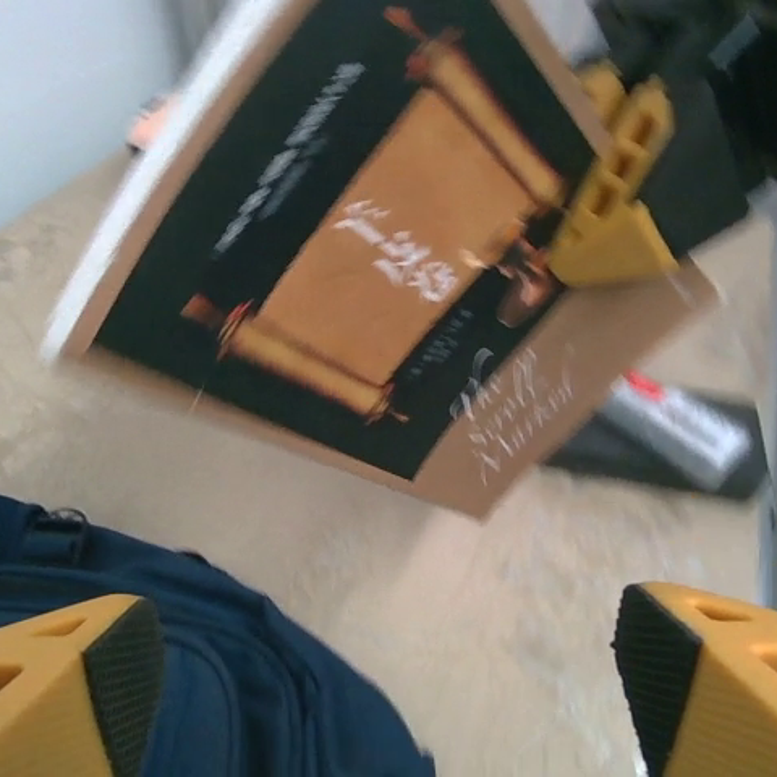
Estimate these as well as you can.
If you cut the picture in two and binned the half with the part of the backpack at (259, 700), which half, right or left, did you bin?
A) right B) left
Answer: B)
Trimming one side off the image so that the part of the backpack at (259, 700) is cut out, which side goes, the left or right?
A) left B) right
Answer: A)
